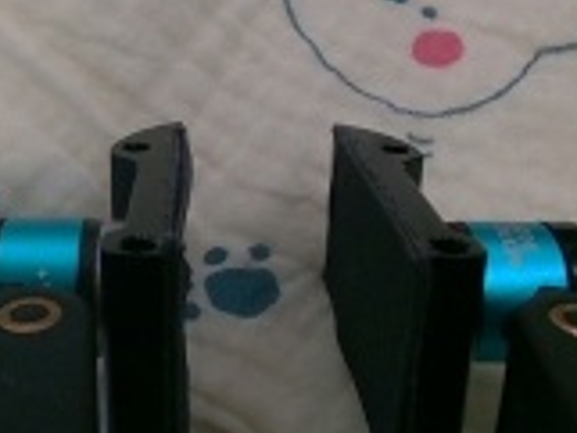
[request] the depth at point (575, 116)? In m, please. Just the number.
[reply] 0.112
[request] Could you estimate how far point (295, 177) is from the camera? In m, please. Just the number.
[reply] 0.101
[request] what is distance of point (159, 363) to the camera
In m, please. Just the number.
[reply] 0.074
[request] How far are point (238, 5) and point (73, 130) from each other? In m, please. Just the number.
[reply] 0.043
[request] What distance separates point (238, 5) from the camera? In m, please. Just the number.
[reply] 0.127
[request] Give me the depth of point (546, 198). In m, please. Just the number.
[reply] 0.105
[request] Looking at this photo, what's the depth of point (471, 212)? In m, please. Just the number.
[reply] 0.103
